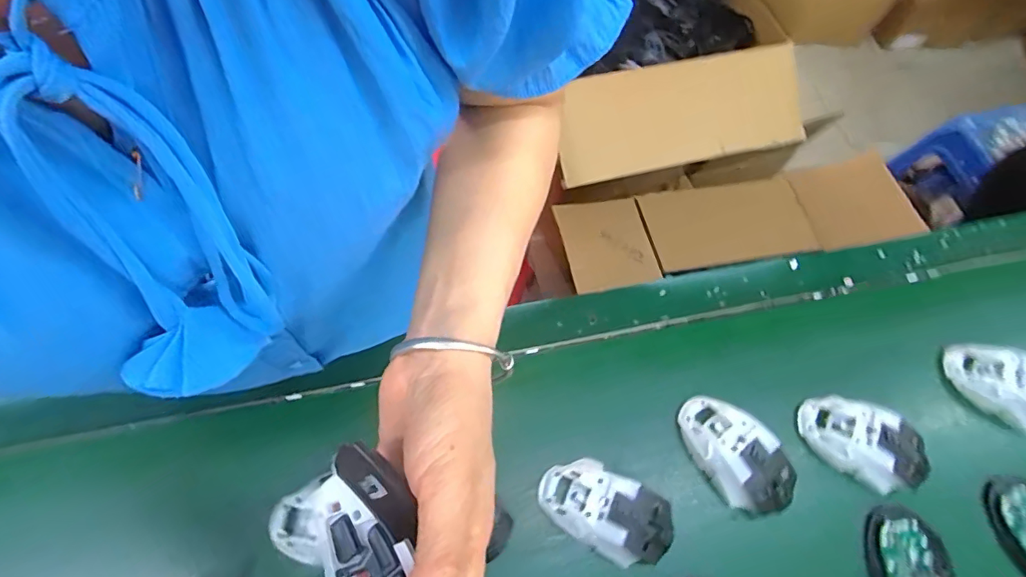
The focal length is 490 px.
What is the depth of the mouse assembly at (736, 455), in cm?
45.5
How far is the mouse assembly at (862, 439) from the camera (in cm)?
46.4
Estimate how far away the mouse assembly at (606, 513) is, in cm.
43.1
